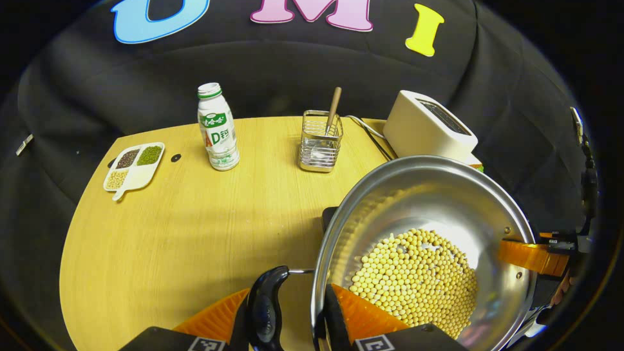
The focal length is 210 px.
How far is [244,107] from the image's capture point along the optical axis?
59.0 cm

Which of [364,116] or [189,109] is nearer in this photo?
[189,109]

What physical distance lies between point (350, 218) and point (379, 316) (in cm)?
9.4

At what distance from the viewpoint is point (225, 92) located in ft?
1.75

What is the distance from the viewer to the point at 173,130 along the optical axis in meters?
0.51

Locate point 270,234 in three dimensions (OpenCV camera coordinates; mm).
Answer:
(-65, 106, 313)

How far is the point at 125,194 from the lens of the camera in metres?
0.32

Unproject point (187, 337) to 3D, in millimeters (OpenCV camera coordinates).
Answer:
(-50, 76, 48)

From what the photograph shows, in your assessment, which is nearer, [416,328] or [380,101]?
[416,328]

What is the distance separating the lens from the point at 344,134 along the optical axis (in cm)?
54.8

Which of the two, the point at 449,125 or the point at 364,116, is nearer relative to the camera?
the point at 449,125

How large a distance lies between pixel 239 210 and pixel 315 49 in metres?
0.54

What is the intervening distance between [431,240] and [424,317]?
0.350 feet

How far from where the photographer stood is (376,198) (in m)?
0.19

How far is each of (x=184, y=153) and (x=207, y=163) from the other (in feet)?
0.29

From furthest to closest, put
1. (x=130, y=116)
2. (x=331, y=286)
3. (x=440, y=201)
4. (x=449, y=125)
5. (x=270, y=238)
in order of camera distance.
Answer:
(x=130, y=116) > (x=449, y=125) > (x=270, y=238) > (x=440, y=201) > (x=331, y=286)

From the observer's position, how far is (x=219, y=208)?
1.105 ft

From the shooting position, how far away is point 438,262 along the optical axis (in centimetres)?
19.4

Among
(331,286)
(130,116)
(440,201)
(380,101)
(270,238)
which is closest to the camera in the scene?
(331,286)

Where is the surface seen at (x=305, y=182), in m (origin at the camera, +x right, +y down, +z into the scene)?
(-0.012, 0.016, 0.404)

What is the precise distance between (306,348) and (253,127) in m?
0.57

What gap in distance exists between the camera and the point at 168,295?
202 mm

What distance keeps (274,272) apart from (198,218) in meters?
0.26
